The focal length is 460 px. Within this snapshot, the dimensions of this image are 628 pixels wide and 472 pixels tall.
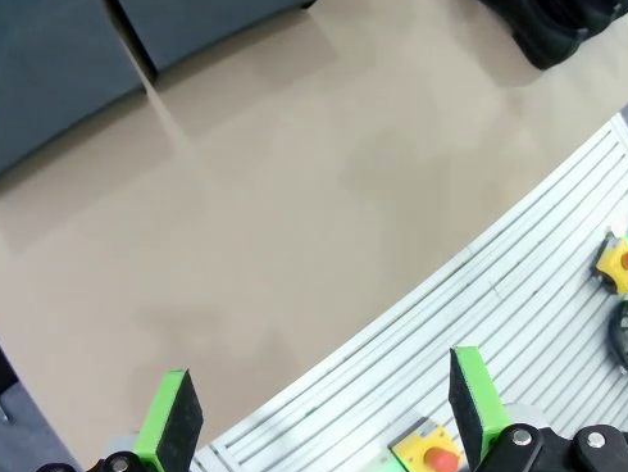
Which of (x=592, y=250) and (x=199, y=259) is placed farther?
(x=592, y=250)

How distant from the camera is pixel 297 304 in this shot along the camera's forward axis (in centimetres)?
50.1

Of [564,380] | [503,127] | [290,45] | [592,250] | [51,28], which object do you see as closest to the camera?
[51,28]

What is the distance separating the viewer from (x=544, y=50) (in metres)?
0.58

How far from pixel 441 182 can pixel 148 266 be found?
35.9 centimetres

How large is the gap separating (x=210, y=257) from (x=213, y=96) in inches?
7.31

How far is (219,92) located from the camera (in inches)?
20.36

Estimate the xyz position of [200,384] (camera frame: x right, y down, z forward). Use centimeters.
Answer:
(-12.0, 15.6, 46.6)

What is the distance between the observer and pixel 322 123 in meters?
0.54

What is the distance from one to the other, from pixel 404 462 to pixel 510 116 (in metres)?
0.51

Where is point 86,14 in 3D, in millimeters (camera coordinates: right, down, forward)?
(-238, -231, 408)

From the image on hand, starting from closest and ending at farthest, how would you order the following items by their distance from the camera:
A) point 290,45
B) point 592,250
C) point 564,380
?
point 290,45 < point 564,380 < point 592,250

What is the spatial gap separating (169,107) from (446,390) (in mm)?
556

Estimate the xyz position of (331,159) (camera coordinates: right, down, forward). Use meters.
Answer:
(0.020, -0.088, 0.534)

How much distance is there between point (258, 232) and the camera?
19.82 inches

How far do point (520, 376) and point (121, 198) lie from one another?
0.66m

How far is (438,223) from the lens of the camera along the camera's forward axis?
0.55m

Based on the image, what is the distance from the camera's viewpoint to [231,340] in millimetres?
480

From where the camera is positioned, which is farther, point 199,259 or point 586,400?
point 586,400

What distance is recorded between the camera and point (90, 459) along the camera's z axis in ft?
1.40

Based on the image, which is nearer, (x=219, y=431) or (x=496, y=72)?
(x=219, y=431)

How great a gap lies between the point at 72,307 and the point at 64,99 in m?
0.22

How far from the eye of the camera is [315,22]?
0.56 m
